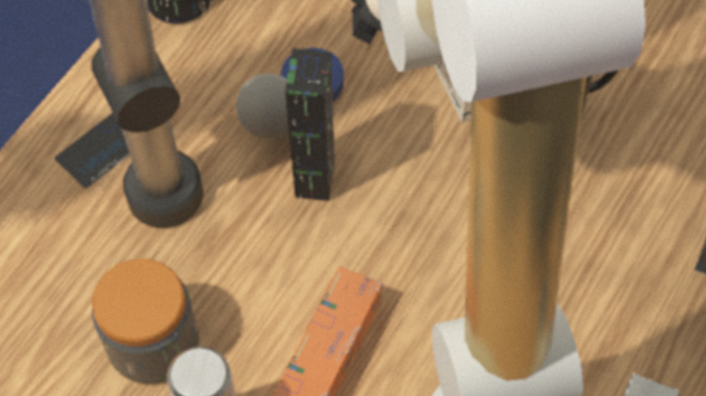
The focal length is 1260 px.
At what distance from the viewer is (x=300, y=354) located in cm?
114.3

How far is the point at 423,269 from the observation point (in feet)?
4.04

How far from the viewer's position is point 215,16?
139.4cm

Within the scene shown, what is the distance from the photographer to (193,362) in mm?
1037

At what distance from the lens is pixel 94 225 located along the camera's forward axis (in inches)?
49.54

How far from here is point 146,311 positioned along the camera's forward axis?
1.10 metres

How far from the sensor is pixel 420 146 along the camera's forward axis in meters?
1.30

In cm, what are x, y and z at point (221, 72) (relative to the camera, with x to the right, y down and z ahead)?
(-14.1, -13.5, 135.5)

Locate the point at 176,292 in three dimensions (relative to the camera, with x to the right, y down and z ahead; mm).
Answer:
(-157, 84, 1111)

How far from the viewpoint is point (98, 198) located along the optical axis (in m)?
1.27

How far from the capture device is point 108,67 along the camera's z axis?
1.06m
